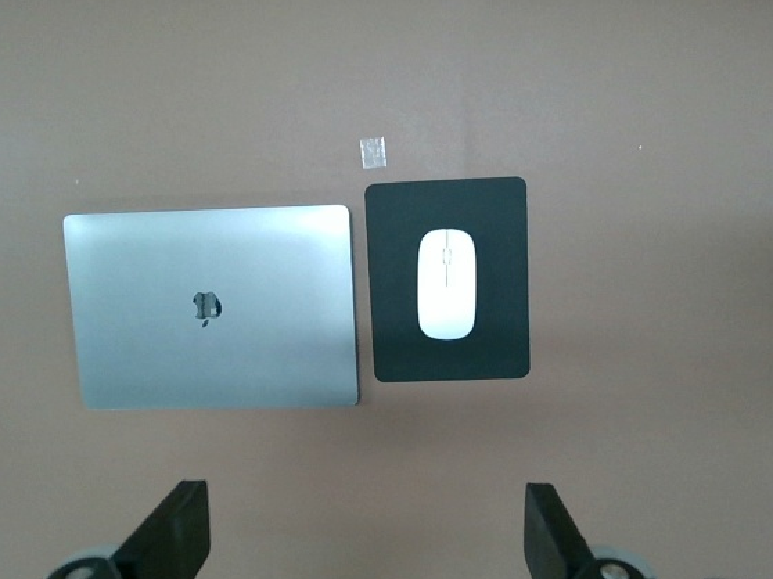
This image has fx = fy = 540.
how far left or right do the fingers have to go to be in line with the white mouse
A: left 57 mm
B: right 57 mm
B: right 57 mm

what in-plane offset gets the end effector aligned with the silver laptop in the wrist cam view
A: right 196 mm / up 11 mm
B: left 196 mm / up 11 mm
B: left 196 mm / up 11 mm

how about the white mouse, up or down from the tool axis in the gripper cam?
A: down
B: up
B: up

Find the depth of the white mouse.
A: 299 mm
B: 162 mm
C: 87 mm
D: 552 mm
D: 552 mm

